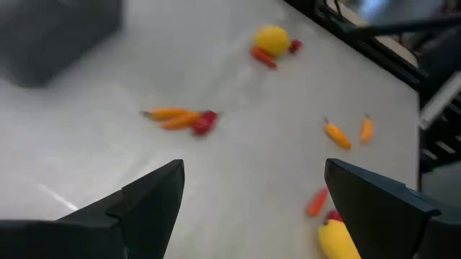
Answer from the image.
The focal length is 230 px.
Please estimate the fingertips' distance from the yellow lemon seen at (271, 39). Give it in inches. Roughly is fine. Return JSON. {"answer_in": 14}
Is the small red pepper seen at (205, 122) less than 10 inches from where the fingers end? Return JSON. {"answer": true}
